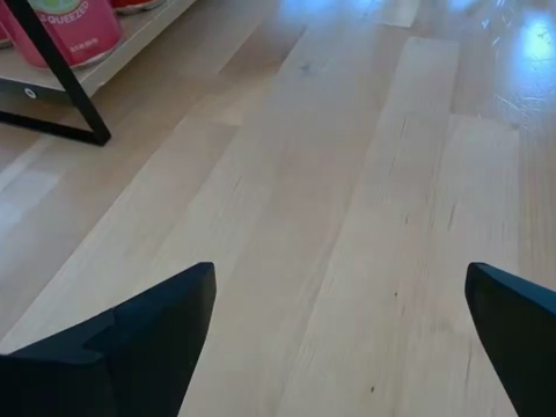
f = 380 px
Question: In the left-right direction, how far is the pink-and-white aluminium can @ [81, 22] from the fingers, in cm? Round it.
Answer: 14 to the left

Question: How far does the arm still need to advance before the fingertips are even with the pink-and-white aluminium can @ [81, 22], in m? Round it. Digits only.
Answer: 0.15

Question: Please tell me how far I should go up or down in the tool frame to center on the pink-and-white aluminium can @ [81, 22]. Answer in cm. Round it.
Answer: 9 up

